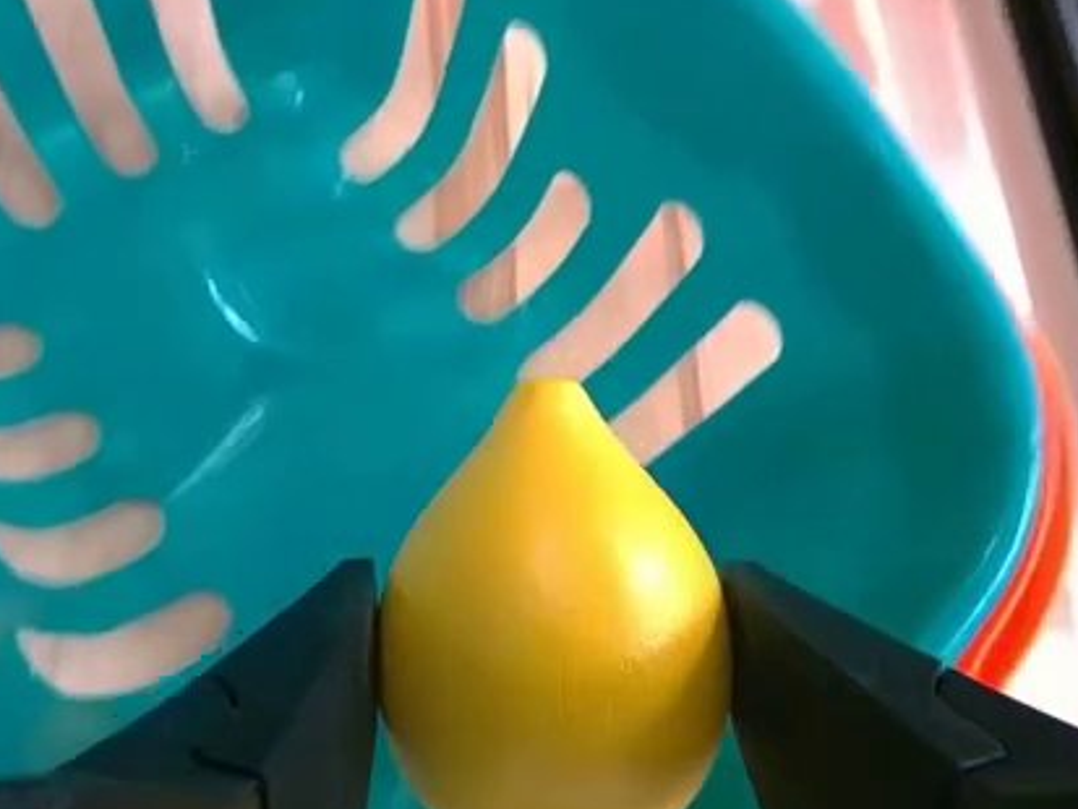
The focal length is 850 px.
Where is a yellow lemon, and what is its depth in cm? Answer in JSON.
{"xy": [554, 638], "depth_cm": 8.7}
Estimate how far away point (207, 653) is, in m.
0.19
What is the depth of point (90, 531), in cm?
18.9
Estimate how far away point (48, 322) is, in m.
0.20
